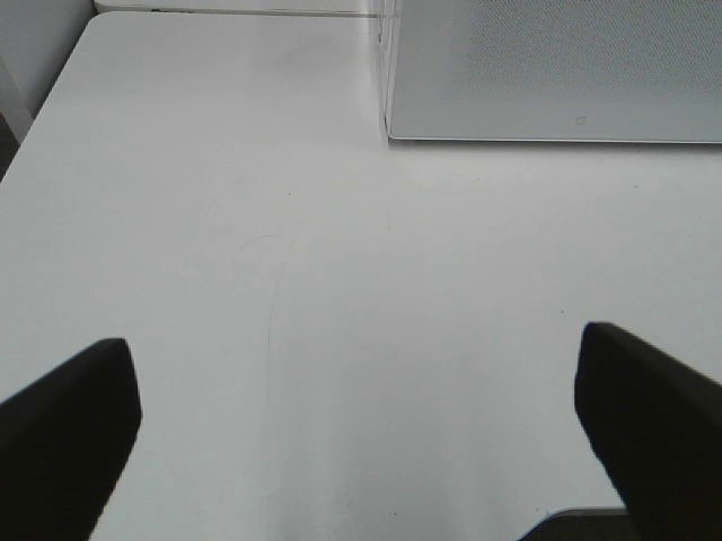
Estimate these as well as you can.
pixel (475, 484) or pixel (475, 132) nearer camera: pixel (475, 484)
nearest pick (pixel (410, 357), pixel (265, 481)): pixel (265, 481)
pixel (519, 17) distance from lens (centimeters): 43.4
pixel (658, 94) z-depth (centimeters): 49.1
